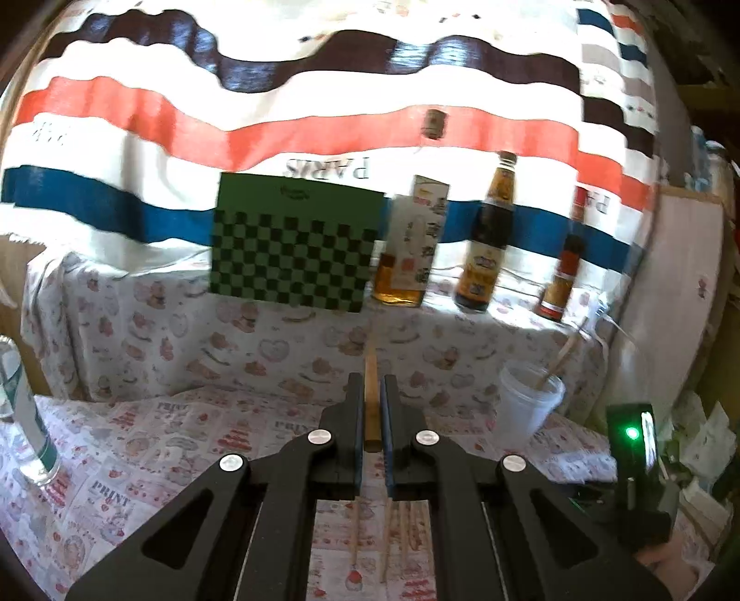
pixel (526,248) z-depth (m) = 0.355
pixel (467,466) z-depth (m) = 0.062
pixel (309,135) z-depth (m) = 0.320
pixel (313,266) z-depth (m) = 0.283
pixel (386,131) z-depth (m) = 0.330
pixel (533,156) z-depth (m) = 0.316
